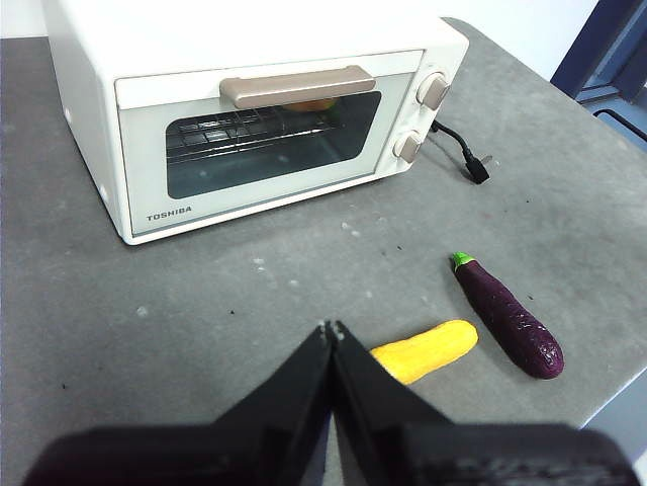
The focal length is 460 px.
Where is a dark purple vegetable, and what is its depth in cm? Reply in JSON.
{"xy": [531, 346], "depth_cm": 45.5}
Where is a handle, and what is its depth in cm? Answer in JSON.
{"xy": [304, 86], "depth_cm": 36.9}
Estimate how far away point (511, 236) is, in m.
0.61
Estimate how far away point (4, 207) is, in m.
0.46
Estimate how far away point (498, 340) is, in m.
0.48
